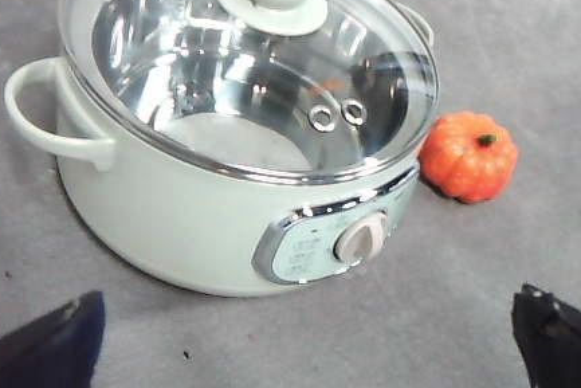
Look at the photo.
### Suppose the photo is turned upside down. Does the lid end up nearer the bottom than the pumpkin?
yes

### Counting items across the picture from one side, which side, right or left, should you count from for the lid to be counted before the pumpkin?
left

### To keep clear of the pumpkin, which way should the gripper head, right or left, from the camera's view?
left

